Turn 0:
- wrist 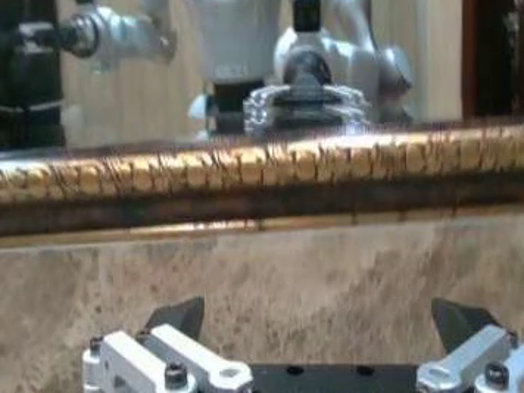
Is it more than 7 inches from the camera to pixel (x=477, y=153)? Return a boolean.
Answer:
True
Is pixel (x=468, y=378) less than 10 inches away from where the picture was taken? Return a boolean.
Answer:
True
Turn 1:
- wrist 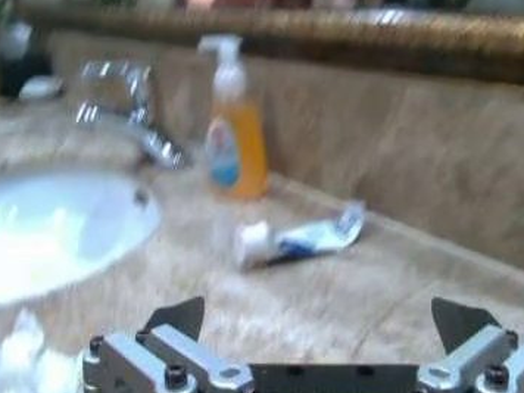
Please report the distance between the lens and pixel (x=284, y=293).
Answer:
I'd say 17.7 inches.
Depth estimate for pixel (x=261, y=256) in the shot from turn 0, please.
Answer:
Estimated at 14.6 inches.
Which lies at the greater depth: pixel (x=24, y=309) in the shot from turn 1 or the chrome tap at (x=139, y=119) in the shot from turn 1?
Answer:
It's the chrome tap at (x=139, y=119) in the shot from turn 1.
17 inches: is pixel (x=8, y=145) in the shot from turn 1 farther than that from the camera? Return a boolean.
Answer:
True
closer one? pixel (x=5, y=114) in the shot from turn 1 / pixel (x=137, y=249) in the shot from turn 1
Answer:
Going with pixel (x=137, y=249) in the shot from turn 1.
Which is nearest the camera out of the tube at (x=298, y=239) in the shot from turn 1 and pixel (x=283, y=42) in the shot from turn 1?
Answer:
Looks like the tube at (x=298, y=239) in the shot from turn 1.
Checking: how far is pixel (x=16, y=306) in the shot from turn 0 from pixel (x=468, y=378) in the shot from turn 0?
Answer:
approx 14.4 inches
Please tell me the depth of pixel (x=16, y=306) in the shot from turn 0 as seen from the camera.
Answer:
Close to 15.6 inches.
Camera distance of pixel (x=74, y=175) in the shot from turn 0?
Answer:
14.0 inches from the camera.
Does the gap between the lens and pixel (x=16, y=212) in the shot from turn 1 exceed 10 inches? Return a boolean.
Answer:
True
